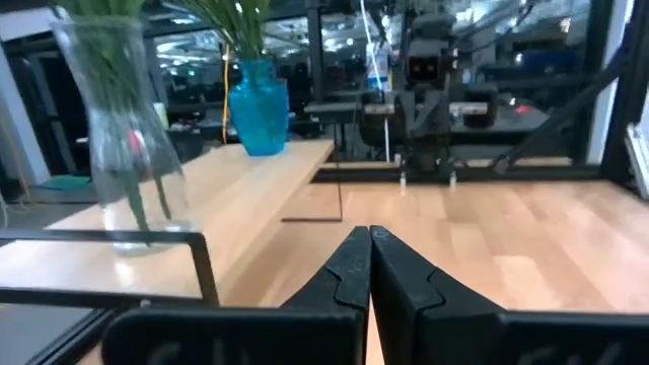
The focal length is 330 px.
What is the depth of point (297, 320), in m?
0.035
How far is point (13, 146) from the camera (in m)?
3.466
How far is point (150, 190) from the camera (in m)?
0.208
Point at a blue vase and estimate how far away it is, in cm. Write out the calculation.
Pixel: (258, 97)
Edge pixels: (229, 107), (288, 107)
Size in the image = 288 - 229 = 59 px
True size ≈ 8.2 cm
Distance = focal length · true size / size in the image = 330 · 8.2 / 59 = 45.9 cm
